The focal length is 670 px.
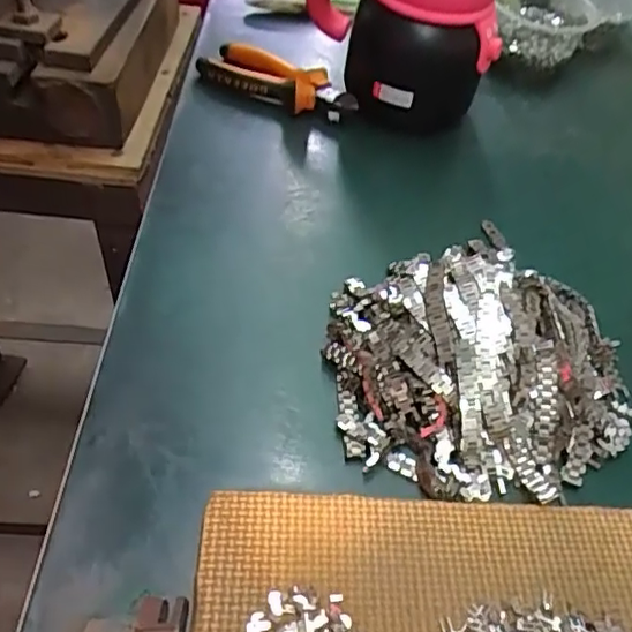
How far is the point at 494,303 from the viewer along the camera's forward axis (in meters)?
0.38

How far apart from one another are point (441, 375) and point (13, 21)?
39.0 centimetres

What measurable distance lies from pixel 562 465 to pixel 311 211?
250 mm

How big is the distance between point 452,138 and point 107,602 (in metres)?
0.45

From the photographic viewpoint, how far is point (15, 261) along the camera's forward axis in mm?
1341

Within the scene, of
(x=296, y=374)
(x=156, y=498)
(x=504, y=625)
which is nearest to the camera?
(x=504, y=625)

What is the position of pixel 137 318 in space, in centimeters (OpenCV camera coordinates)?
(-11.0, 0.2, 41.1)

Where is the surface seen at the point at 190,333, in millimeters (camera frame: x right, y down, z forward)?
(-77, 11, 410)

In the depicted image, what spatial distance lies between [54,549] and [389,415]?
183 millimetres

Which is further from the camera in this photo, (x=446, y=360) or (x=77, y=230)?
(x=77, y=230)

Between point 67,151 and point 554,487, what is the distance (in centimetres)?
41.8

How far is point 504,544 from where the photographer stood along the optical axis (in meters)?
0.34

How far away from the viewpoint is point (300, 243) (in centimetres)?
47.4

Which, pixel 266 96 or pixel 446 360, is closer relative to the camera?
pixel 446 360

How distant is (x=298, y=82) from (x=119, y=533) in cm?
38.6

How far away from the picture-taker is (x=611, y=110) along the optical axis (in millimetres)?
669

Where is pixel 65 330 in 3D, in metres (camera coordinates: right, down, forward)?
(-0.428, 0.025, 1.136)

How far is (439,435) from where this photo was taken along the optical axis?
0.36 meters

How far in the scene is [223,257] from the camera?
0.45 meters

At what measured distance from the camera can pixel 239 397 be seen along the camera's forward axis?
38.6cm

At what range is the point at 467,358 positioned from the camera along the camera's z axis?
36.1cm

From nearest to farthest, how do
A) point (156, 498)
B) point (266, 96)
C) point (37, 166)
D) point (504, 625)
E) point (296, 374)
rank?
point (504, 625), point (156, 498), point (296, 374), point (37, 166), point (266, 96)

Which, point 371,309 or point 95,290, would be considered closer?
point 371,309
